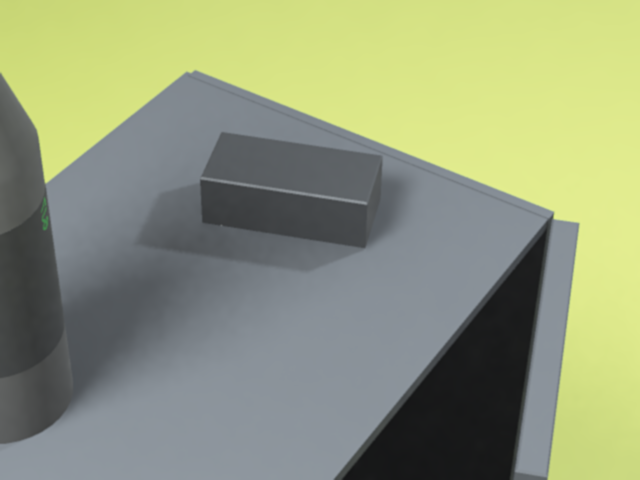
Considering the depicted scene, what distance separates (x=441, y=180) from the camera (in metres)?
0.781

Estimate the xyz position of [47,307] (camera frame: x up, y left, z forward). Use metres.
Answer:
(-0.028, 0.112, 0.612)

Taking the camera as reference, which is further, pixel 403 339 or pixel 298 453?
pixel 403 339

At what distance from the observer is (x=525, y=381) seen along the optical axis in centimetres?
83.8

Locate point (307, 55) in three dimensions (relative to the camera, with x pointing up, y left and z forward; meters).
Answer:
(0.226, 0.015, 1.833)

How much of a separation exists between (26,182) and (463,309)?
0.234 m

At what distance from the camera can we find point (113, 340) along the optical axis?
689 mm

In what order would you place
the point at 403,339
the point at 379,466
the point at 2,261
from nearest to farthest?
the point at 2,261
the point at 403,339
the point at 379,466

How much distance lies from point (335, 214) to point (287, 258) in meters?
0.032

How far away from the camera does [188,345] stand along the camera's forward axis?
2.255 ft

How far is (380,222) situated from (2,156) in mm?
251

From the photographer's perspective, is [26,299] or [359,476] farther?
[359,476]

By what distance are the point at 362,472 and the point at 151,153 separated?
0.951 ft

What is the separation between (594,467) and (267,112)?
2.133ft

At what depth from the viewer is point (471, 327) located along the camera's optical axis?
0.836 metres

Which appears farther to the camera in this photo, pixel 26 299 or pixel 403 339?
pixel 403 339

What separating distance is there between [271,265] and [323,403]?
94 millimetres

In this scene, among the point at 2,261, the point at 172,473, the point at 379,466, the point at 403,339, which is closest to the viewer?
the point at 2,261

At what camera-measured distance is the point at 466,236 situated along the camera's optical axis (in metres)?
0.747

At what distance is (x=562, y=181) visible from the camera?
1653mm

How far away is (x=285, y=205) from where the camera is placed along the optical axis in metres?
0.732

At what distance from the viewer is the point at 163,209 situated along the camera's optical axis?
76.0cm

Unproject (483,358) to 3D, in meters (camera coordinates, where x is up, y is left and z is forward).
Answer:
(-0.067, -0.092, 0.845)
